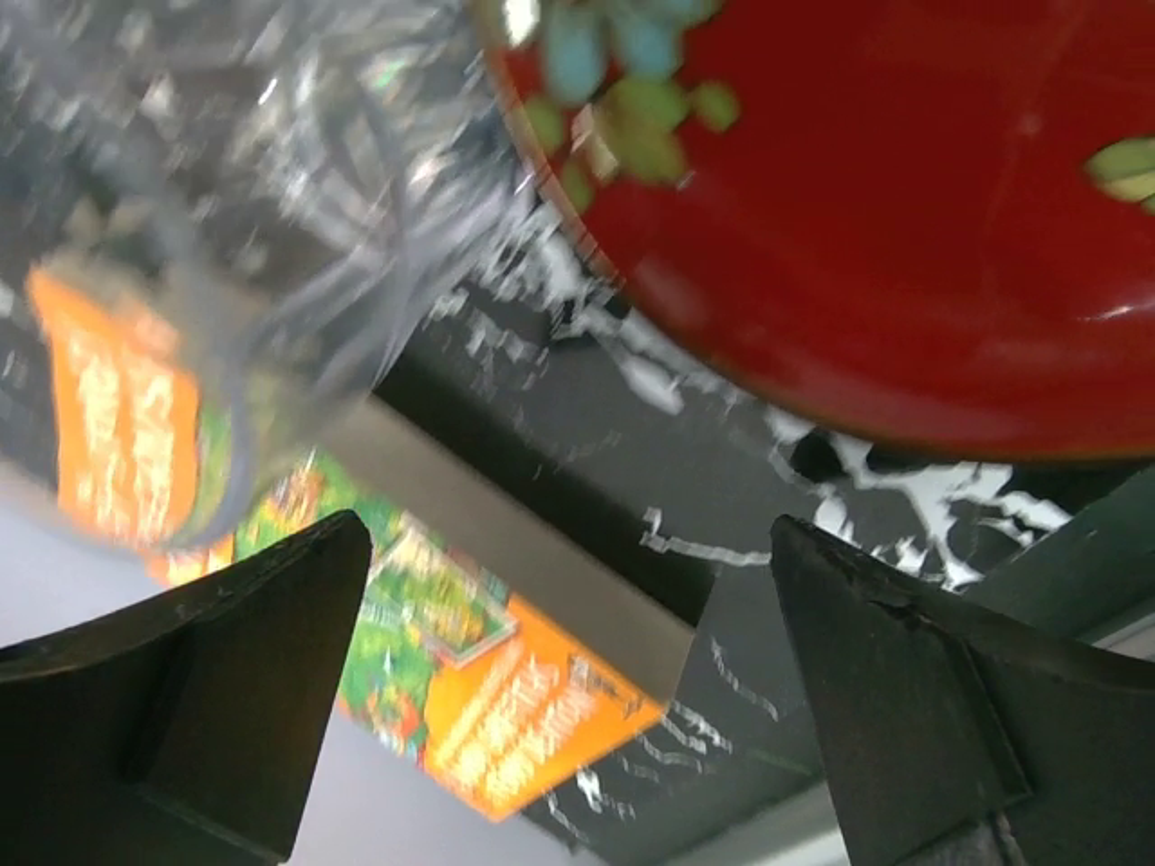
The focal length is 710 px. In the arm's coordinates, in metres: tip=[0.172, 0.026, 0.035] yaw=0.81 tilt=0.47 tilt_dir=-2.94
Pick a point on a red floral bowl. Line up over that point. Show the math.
Red floral bowl: at (879, 206)
Spot straight below the gripper: (620, 453)
Offset right in the image ≈ 0.045 m
Offset up in the image ≈ 0.069 m
Image right, in the arm's axes = (cos(yaw), sin(yaw)) = (cos(0.81), sin(0.81)) = (0.689, 0.724)
Image up, in the arm's axes = (-sin(yaw), cos(yaw)) = (-0.724, 0.689)
Move = offset right × image right + offset up × image up = 0.045 × (0.689, 0.724) + 0.069 × (-0.724, 0.689) = (-0.019, 0.080) m
New position = tip + move = (0.172, 0.026) + (-0.019, 0.080) = (0.153, 0.106) m
Distance to move = √((-0.019)² + 0.080²) = 0.082 m
Lined up before moving (within 0.02 m)? 0.082 ≥ 0.02, so no
